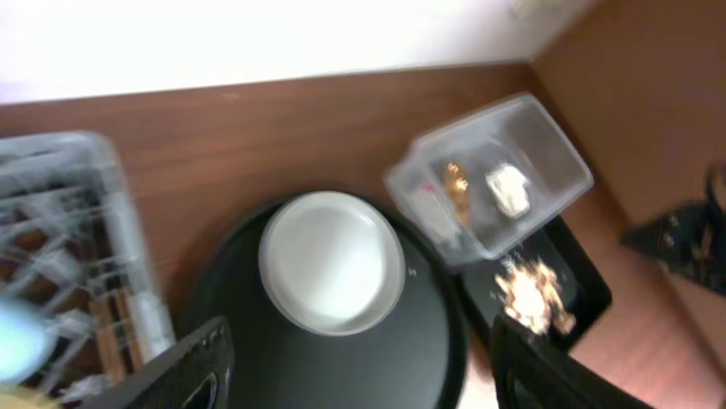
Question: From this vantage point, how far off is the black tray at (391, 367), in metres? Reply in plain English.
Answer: The black tray at (391, 367) is at a depth of 0.461 m.

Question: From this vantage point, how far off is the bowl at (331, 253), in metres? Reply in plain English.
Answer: The bowl at (331, 253) is at a depth of 0.486 m.

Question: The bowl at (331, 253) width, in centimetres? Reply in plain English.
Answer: The width of the bowl at (331, 253) is 19.4 cm.

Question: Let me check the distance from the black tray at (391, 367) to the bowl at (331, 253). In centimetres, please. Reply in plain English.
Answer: As the crow flies, the black tray at (391, 367) to the bowl at (331, 253) is 16.1 cm.

